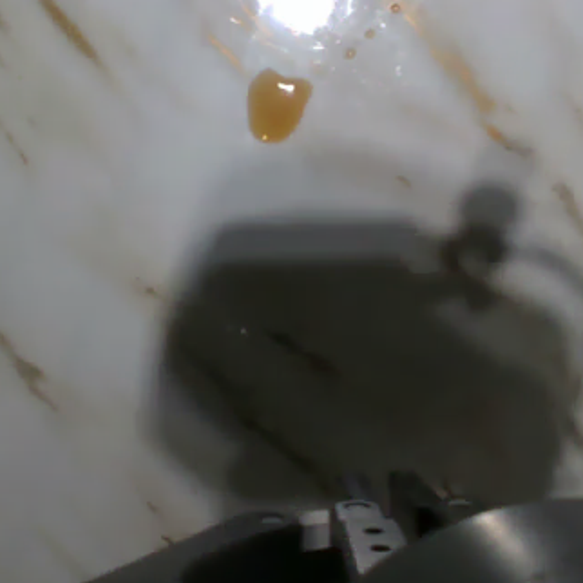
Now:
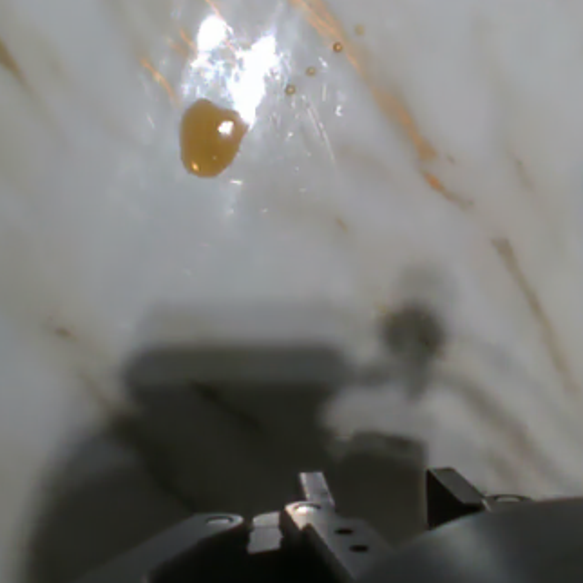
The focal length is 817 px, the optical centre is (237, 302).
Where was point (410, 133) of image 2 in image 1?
[468, 87]
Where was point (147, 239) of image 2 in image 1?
[222, 203]
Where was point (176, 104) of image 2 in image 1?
[243, 76]
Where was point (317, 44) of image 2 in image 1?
[375, 6]
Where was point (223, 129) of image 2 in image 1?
[288, 96]
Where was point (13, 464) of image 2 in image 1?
[115, 407]
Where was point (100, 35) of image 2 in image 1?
[168, 14]
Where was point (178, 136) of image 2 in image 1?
[246, 106]
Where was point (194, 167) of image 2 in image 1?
[263, 136]
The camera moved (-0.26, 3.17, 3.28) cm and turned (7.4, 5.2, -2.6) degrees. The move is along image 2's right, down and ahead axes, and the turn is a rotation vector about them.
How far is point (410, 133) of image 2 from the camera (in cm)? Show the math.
Match in image 1: (468, 87)
Lens distortion: small
Without the rotation = (468, 87) rotated by (-7.4, -5.2, 2.6) degrees = (392, 209)
Shift in y = 209 - 133 = 76 px
Pixels from centre = 209 - 302 = -93 px
Depth = (focal length · move down - pixels from centre · move ahead) / shift = (817 · 3.17 - (-93) · 3.28) / 76 = (2589.89 - (-305.04)) / 76 = 2894.93 / 76 = 38.1 cm
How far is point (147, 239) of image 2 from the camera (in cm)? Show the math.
Match in image 1: (222, 203)
Lens distortion: small
Without the rotation = (222, 203) rotated by (-7.4, -5.2, 2.6) degrees = (150, 307)
Shift in y = 307 - 239 = 68 px
Pixels from centre = 307 - 302 = 5 px
Depth = (focal length · move down - pixels from centre · move ahead) / shift = (817 · 3.17 - 5 · 3.28) / 68 = (2589.89 - 16.4) / 68 = 2573.49 / 68 = 37.8 cm
